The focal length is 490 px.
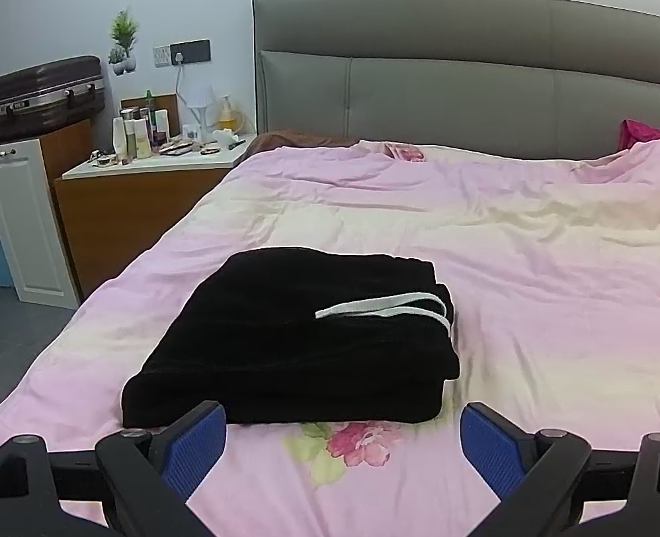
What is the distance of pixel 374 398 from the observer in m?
0.466

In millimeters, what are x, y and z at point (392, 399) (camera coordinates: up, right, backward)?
(-129, 61, -466)

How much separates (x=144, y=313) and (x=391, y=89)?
3.527ft

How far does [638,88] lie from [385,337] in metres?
1.300

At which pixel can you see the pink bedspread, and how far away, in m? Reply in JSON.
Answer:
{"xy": [572, 273], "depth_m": 0.702}

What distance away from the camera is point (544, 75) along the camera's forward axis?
1277mm

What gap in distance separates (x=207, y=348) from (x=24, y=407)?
0.234 m

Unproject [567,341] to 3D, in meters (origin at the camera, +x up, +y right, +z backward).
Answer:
(-0.090, 0.301, -0.563)

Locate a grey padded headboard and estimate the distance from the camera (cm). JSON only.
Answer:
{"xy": [526, 75], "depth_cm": 129.2}

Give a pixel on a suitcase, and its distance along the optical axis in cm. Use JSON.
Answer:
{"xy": [36, 98], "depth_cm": 146.3}

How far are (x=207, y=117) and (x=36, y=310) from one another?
108.3 cm

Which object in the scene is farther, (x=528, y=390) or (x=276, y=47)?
(x=276, y=47)

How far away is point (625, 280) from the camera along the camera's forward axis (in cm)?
67.6

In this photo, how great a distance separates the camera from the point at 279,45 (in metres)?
1.484

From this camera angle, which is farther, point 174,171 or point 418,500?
point 174,171

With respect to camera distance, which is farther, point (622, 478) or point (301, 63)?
point (301, 63)

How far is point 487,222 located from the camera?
877 mm

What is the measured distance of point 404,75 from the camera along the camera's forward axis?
1.383 m

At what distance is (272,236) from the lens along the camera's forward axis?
34.28 inches

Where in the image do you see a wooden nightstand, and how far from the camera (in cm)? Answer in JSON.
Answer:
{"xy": [129, 207], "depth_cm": 149.6}

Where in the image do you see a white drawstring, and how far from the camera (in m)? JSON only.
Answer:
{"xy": [387, 308], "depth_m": 0.528}

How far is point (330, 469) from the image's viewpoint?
1.354 feet
